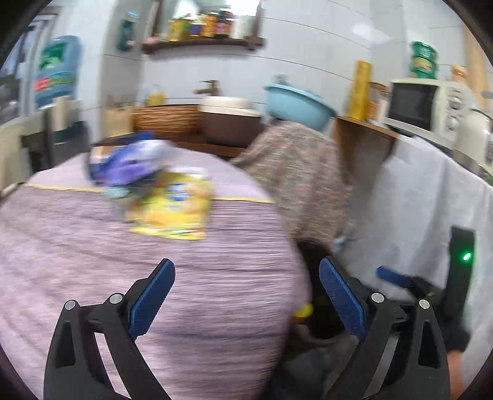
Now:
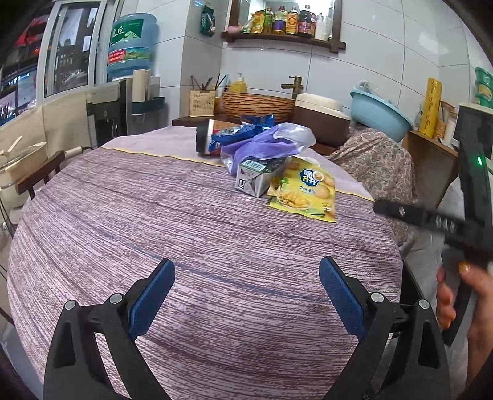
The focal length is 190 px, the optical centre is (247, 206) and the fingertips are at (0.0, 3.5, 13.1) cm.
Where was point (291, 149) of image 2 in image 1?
[142, 170]
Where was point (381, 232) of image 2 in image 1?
[269, 242]
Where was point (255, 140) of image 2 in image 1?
[116, 165]
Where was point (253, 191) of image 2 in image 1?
[122, 217]
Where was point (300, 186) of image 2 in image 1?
[164, 204]
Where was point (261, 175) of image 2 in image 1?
[125, 201]
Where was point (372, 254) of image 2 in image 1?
[245, 272]
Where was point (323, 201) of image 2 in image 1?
[191, 216]
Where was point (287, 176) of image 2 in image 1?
[153, 195]
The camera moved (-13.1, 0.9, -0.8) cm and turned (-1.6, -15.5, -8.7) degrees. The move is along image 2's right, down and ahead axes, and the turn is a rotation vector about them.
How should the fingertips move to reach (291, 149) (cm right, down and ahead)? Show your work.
Same point in image 1: (142, 170)
Lens distortion: too large to triangulate
Depth ≈ 25.9 cm
Right of the camera ≈ 6.3 cm
Down from the camera ≈ -8.2 cm
Offset = (right, down, depth) - fingertips = (6.3, -8.2, 25.9) - (0.0, 3.5, 13.1) = (6.3, -11.7, 12.8) cm
Between the fingers? no
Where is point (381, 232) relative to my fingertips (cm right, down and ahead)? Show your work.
Same point in image 1: (269, 242)
Lens distortion: too large to triangulate
Depth ≈ 25.5 cm
Right of the camera ≈ 22.2 cm
Down from the camera ≈ 4.4 cm
Offset = (right, down, depth) - fingertips = (22.2, 4.4, 25.5) - (0.0, 3.5, 13.1) = (22.2, 0.9, 12.4) cm
Between the fingers? no
